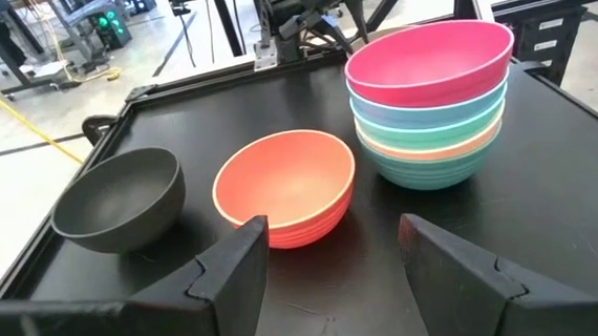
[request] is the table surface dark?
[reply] Yes, the tabletop is black.
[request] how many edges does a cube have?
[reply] A cube has 12 edges.
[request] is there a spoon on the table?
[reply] No, there's no spoon on the table.
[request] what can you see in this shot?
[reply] A dark bowl, an orange bowl, a stack of colorful bowls, a black table, dark gripper fingers, and some equipment and cables in the background.
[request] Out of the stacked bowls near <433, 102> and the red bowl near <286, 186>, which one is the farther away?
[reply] Between the stacked bowls near <433, 102> and the red bowl near <286, 186>, the object deeper in the scene is the red bowl.
